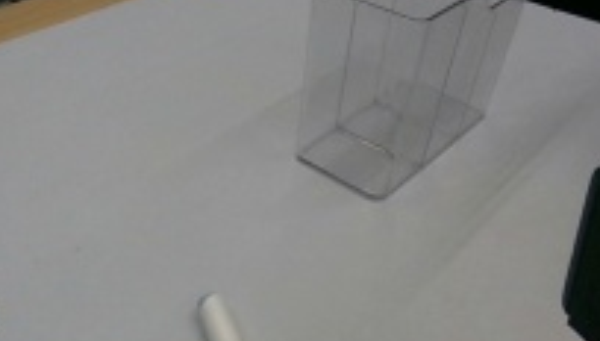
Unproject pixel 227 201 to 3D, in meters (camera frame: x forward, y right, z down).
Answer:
(0.334, -0.039, 0.016)

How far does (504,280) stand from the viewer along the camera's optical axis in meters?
0.305

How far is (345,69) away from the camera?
0.320m

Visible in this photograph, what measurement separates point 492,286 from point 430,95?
0.097m

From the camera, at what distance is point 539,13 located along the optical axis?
0.567 meters

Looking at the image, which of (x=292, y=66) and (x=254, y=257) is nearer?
(x=254, y=257)

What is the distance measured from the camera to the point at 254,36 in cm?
49.4

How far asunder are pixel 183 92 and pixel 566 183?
9.31 inches

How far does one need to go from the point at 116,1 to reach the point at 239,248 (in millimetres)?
351

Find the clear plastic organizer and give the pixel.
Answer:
(407, 74)

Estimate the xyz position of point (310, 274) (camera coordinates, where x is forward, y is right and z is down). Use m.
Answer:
(0.296, 0.004, 0.049)

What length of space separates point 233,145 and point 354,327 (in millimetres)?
146

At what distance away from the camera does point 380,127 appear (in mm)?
325

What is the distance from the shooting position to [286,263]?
301 millimetres

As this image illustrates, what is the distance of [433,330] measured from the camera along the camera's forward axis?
276 mm

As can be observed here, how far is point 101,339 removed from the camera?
253 millimetres

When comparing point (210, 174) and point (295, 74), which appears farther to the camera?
point (295, 74)

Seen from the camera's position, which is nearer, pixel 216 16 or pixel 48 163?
pixel 48 163
